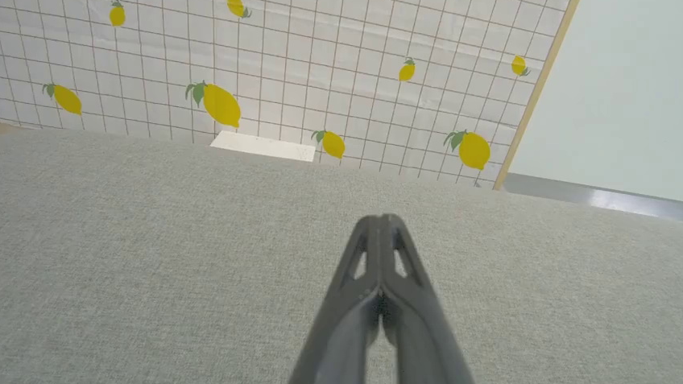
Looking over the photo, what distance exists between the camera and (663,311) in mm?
291

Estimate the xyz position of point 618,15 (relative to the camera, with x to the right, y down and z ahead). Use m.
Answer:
(0.666, -0.426, 0.908)

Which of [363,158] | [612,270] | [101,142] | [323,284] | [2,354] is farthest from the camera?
[363,158]

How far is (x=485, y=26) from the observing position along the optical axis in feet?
2.533

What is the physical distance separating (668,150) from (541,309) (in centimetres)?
116.6

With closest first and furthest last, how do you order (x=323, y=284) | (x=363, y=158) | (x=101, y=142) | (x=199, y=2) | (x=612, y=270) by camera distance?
(x=323, y=284), (x=612, y=270), (x=101, y=142), (x=199, y=2), (x=363, y=158)

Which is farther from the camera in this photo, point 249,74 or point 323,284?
point 249,74

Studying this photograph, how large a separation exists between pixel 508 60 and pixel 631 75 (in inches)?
17.57

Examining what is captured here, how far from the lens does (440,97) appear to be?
33.40 inches

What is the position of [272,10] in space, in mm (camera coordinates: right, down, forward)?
(-132, -351, 779)

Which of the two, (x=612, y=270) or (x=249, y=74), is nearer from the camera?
(x=612, y=270)

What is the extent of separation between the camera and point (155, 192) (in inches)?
12.91

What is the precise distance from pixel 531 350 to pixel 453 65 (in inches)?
27.12

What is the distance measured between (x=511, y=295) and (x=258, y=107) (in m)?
0.724

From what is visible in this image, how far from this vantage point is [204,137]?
3.016 feet

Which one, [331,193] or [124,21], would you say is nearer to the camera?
[331,193]

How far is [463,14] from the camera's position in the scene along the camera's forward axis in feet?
2.501

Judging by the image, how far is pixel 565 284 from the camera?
297 millimetres

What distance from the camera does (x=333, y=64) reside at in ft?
2.704

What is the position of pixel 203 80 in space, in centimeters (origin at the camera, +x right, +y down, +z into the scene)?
(-29.0, -23.5, 85.6)

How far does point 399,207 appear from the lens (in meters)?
0.361

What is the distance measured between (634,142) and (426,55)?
72.4cm

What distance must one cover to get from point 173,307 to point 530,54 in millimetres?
819
